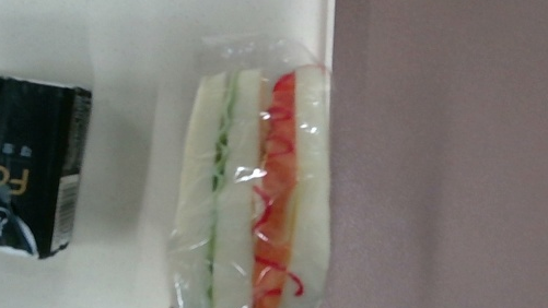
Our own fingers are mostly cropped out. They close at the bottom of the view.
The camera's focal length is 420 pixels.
**Question:** Tell me which way, left or right, the TCP should go for the small black box @ [8, 149]. Use a full sentence.
**Answer:** Compared with the jaws, the small black box @ [8, 149] is off to the left.

**Question:** How far is the small black box @ [8, 149] in front of your fingers, counting only the direction they point? A rough figure will do. Use a full sentence.
**Answer:** The fingertips would draw level with the small black box @ [8, 149] after a forward move of 2 cm.

**Question:** up or down in the picture so the gripper points at the small black box @ [8, 149]
Use a full sentence.
**Answer:** In the wrist camera image, pointing straight at the small black box @ [8, 149] requires the gripper to move up.

